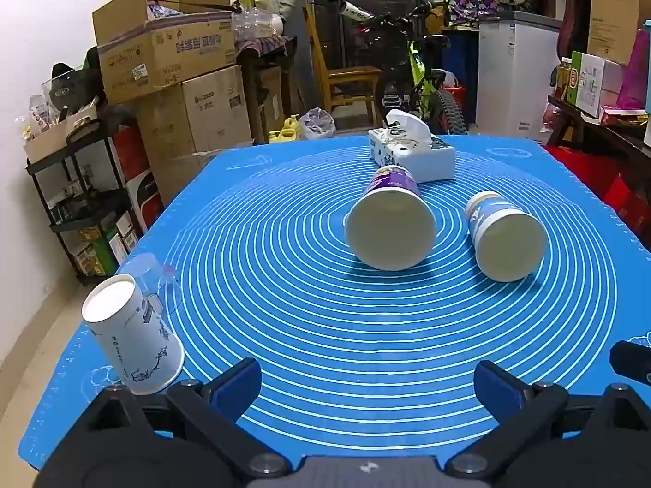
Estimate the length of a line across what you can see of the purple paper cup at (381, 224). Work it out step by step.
Physical size ≈ 7.8 cm
Endpoints: (347, 244), (424, 201)
Apparent size = √((424 - 347)² + (244 - 201)²) = 88 px
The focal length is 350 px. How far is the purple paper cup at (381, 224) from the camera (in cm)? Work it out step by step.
Depth = focal length · physical size / apparent size = 350 · 7.8 / 88 = 31.0 cm
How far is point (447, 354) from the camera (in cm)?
24.6
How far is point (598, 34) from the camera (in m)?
0.74
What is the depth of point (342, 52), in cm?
256.8
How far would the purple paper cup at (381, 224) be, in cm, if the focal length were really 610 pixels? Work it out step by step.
Depth = focal length · physical size / apparent size = 610 · 7.8 / 88 = 54.1 cm
